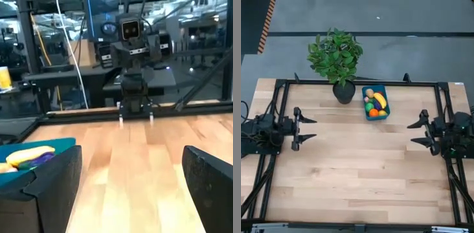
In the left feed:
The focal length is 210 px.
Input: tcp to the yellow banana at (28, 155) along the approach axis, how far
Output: I'd say 11.4 in.
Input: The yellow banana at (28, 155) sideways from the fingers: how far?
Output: Estimate: 7.5 in to the left.
